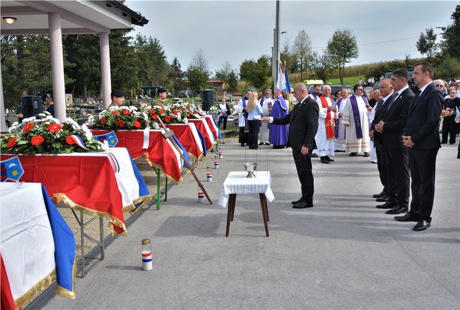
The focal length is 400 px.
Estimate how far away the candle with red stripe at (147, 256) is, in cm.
435.2
